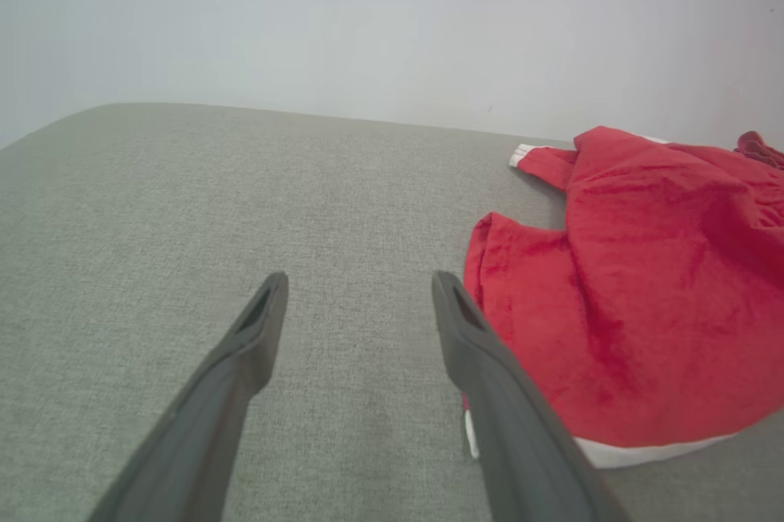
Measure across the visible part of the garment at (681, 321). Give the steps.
Physical size ≈ 22.4 cm
Edges: (578, 136), (742, 429)
Size in the image = √((742 - 578)² + (429 - 136)²) = 336 px
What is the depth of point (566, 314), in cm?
20.1
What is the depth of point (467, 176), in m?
0.32
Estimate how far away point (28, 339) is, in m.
0.18
